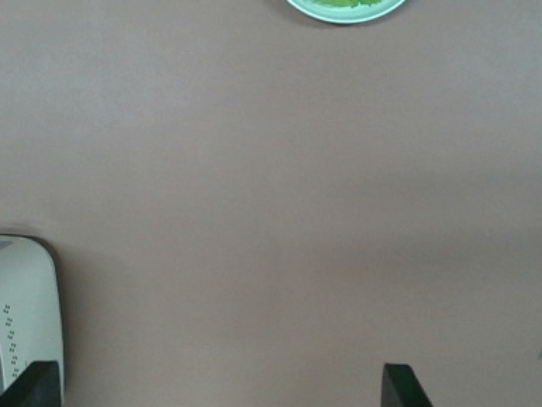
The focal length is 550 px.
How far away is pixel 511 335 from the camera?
68.7cm

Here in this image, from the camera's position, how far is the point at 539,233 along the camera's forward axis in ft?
2.195

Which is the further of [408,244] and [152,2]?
[408,244]

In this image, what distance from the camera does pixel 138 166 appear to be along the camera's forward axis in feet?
2.105

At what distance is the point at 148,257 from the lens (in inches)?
25.89

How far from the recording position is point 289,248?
0.661 metres

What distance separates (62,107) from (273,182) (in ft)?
0.863

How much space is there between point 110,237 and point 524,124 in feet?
1.676

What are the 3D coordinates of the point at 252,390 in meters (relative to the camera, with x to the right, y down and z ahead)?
(-0.023, 0.234, 0.686)

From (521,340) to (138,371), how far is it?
478 mm

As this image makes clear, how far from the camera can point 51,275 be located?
2.087 feet

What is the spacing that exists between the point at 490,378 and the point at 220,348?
0.341 metres

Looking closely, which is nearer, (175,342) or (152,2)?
(152,2)

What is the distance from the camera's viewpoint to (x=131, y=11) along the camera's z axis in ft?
2.022

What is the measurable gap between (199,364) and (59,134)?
1.069ft

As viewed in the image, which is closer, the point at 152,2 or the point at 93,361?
the point at 152,2

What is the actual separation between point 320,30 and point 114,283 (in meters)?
0.388

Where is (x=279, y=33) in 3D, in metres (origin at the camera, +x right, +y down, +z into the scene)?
(0.010, -0.197, 0.625)

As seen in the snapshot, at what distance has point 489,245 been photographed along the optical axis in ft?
2.194

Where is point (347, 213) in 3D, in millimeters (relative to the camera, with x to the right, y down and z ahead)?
(91, 12, 657)

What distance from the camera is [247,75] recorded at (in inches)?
24.82
